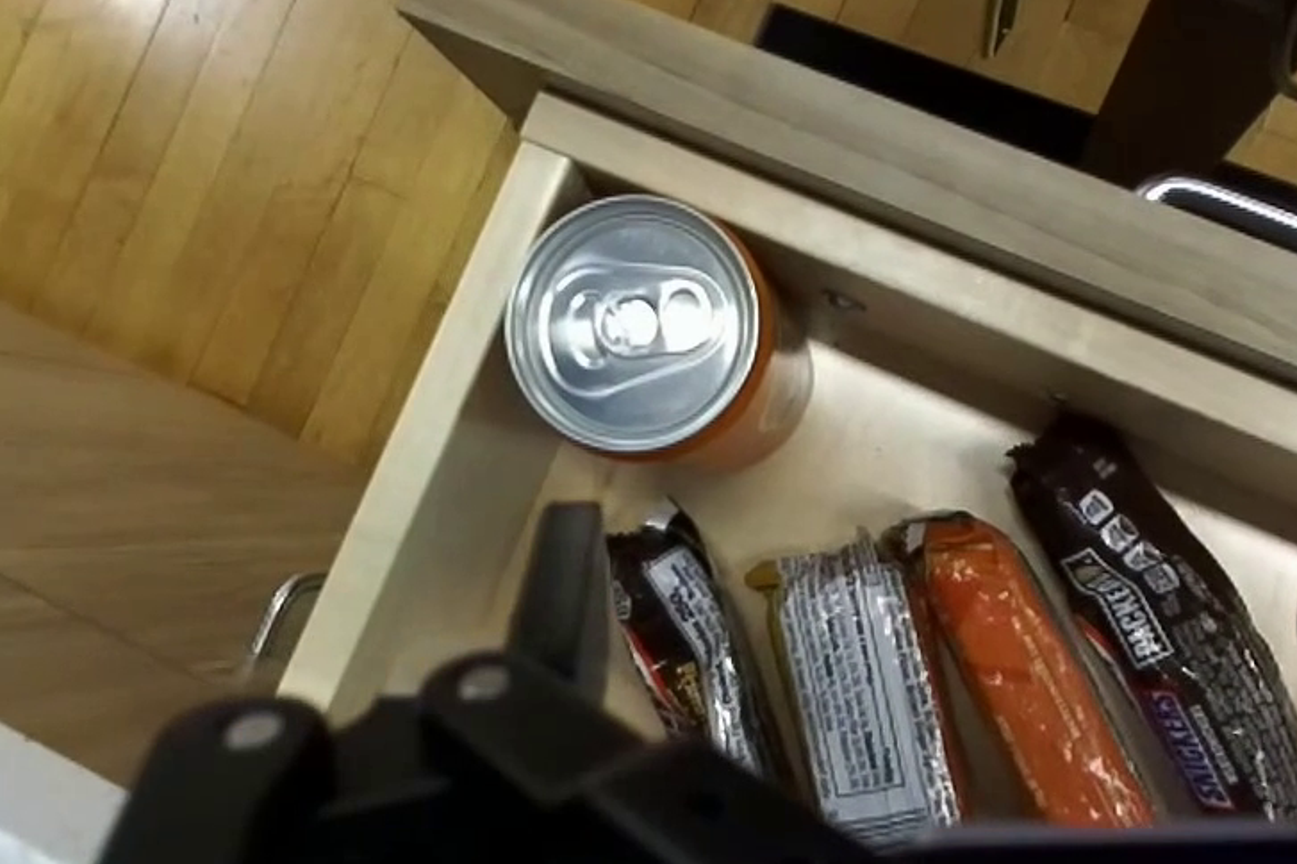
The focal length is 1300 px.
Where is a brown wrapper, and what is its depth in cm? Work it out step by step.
Position in the image: (1148, 586)
Edge pixels: (1120, 671), (1237, 596)
Span in pixels = sqrt((1237 - 1120)^2 + (671 - 596)^2) = 139 px
Real span ≈ 3.4 cm
Distance = focal length * real span / span in pixels = 1300 * 3.4 / 139 = 31.8 cm
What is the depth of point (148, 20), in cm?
119.7
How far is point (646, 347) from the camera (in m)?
0.270
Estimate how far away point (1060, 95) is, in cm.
105.9
